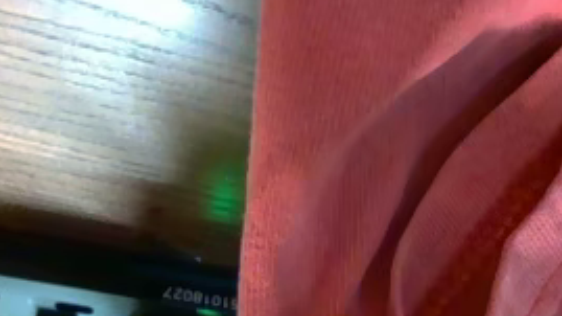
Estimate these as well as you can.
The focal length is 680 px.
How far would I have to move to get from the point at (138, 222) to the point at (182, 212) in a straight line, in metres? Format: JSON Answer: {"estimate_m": 0.021}
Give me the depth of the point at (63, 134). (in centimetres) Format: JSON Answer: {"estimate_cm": 26.6}
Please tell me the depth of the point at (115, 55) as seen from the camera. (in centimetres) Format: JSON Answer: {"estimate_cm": 24.2}
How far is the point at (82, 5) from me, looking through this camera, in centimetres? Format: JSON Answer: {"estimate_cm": 22.9}
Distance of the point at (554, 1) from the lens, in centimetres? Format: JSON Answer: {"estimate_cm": 16.4}
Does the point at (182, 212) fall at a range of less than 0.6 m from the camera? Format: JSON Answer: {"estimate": true}
